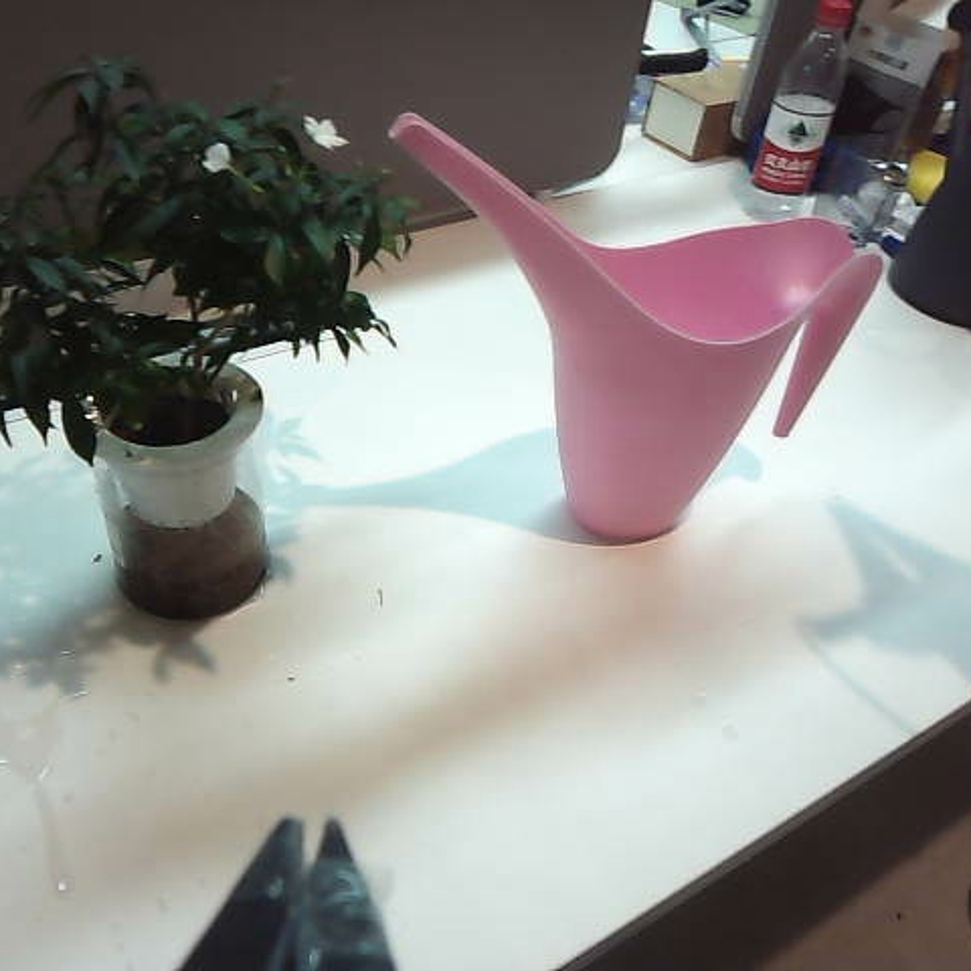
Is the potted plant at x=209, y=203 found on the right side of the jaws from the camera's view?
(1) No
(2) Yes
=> 1
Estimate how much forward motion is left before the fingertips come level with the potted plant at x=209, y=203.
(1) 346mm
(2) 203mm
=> 1
